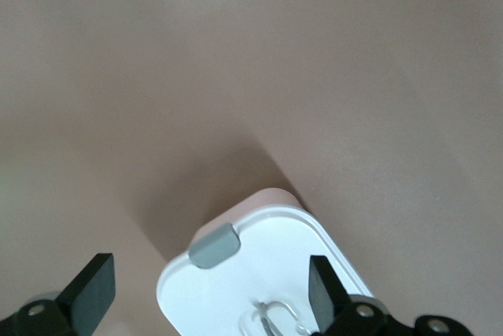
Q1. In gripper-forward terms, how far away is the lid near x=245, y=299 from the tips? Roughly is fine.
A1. The lid near x=245, y=299: 23 centimetres.

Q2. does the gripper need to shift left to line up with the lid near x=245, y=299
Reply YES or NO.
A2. NO

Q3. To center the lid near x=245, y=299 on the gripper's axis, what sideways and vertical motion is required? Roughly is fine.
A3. Move the gripper 3 centimetres to the right and 15 centimetres down.

